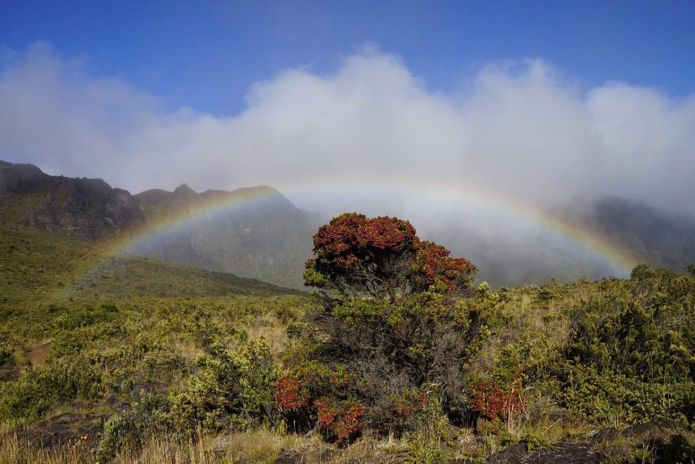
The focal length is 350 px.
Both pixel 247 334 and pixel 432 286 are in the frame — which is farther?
pixel 247 334

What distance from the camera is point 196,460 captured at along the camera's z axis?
5.39 metres

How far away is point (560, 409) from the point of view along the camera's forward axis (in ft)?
19.1

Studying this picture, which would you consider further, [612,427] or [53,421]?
[53,421]

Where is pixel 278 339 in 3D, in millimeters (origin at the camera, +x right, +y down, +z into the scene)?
(-2719, 4233, 13812)

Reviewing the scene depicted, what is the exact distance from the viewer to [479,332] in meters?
6.11

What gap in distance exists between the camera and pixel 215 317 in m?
20.1

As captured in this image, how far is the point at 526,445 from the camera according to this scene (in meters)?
4.81

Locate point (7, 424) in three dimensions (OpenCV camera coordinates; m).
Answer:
(-6.75, 3.82, 6.93)

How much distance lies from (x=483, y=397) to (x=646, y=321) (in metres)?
3.76

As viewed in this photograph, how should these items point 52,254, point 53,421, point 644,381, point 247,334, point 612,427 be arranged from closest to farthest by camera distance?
point 612,427, point 644,381, point 53,421, point 247,334, point 52,254

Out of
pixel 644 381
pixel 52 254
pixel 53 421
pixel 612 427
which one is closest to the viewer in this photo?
pixel 612 427

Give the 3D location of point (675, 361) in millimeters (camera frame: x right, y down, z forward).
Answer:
(5492, 2157, 5836)

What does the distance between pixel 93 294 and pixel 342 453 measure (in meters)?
60.7

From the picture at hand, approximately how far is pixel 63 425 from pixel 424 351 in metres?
7.32

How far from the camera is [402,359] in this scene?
6391 mm

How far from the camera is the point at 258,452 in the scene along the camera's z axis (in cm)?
541

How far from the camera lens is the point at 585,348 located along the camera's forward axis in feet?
21.4

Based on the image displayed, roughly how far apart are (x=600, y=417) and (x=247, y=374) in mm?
6176

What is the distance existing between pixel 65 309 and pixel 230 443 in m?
28.4

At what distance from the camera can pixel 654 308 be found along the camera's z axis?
786cm

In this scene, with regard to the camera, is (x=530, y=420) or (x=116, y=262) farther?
(x=116, y=262)

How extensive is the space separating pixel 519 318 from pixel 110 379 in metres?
12.4
